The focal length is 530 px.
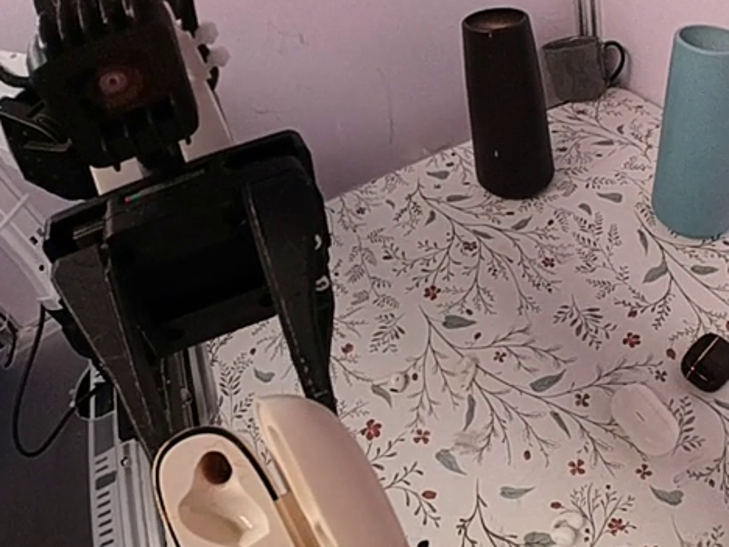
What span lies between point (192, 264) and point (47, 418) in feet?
1.782

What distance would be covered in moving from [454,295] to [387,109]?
336 mm

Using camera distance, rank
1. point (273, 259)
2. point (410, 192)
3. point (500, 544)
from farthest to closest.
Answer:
point (410, 192) > point (500, 544) > point (273, 259)

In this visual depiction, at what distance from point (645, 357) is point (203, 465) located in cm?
43.1

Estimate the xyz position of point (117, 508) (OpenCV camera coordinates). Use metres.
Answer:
(-0.248, 0.228, 0.453)

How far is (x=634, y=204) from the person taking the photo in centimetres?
55.6

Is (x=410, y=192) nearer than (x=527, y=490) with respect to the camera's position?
No

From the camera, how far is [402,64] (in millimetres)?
709

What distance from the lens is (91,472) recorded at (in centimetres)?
49.2

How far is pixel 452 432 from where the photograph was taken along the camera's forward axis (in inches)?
16.83

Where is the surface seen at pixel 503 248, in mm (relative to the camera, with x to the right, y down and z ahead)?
(151, -28, 563)

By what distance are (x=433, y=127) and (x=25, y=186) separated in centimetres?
57.0

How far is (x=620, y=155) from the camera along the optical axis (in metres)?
0.626

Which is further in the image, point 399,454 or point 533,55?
point 533,55

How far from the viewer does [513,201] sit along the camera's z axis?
61.4 cm

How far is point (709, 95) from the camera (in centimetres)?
38.5

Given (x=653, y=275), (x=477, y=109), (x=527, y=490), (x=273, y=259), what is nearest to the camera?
(x=273, y=259)

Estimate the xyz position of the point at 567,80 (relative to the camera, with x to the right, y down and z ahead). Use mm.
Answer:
(304, -297, 731)

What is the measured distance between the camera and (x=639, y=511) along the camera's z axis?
332 mm

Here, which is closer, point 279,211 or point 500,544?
point 279,211

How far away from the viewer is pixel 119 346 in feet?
0.463

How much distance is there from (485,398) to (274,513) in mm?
375

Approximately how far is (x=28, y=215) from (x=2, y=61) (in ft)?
0.586
